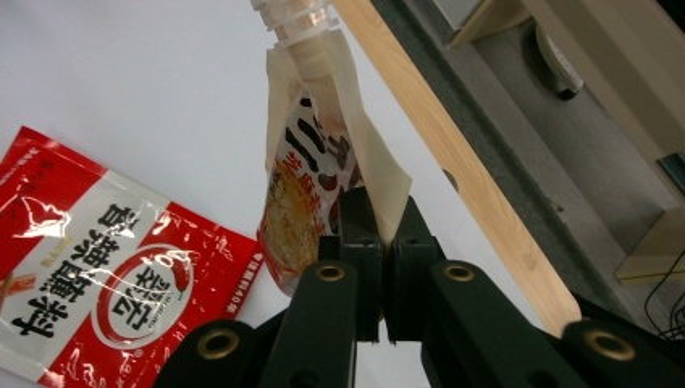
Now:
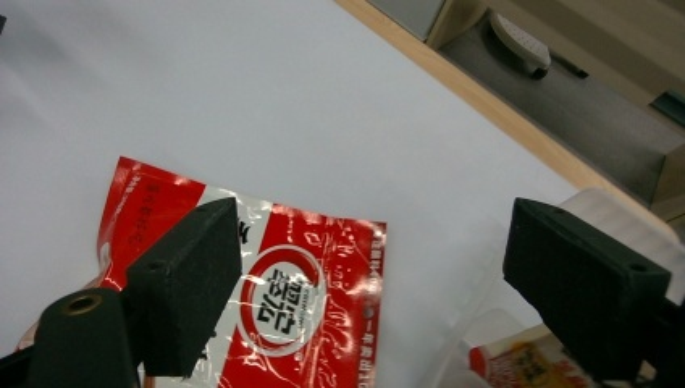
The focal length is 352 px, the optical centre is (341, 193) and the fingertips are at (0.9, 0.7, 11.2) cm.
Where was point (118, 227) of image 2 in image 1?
out of view
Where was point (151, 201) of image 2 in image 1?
[39, 178]
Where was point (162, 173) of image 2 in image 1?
[63, 150]
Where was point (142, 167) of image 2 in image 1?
[44, 140]
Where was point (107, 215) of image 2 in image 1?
out of view
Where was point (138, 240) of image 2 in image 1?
[10, 216]
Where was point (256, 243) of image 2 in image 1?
[138, 237]
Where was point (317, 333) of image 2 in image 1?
[164, 336]
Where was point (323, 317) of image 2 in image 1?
[176, 322]
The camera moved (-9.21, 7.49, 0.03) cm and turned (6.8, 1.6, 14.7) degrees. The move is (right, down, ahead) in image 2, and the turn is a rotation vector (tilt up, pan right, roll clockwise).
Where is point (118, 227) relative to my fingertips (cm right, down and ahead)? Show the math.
Match in image 1: out of view, so can't triangulate
Depth ~ 24.1 cm
Right of the camera = (x - centre x) * depth / focal length = (118 - 341) * 24.1 / 352 = -15.3 cm
Down from the camera = (y - centre y) * depth / focal length = (227 - 193) * 24.1 / 352 = 2.3 cm
Offset = (right, down, depth) - fingertips = (-15.3, 2.3, 24.1) - (0.9, 0.7, 11.2) = (-16.2, 1.6, 12.9) cm
Between the fingers? no
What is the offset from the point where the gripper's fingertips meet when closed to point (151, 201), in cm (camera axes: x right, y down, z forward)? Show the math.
Match in image 1: (39, 178)
Lens distortion: small
With the camera's turn undone = (39, 178) rotated by (-6.8, -1.6, -14.7) degrees = (29, 301)
Shift in x = 29 - 151 = -122 px
Pixels from centre = 29 - 341 = -312 px
Depth = (focal length * move right - pixels from centre * move ahead) / shift = (352 * (-9.21) - (-312) * 0.03) / (-122) = (-3241.92 - (-9.36)) / (-122) = -3232.56 / (-122) = 26.5 cm
Right of the camera ~ -14.5 cm
Down from the camera ~ 0.6 cm
Offset = (right, down, depth) - fingertips = (-14.5, 0.6, 26.5) - (0.9, 0.7, 11.2) = (-15.4, -0.1, 15.3) cm
Between the fingers? no
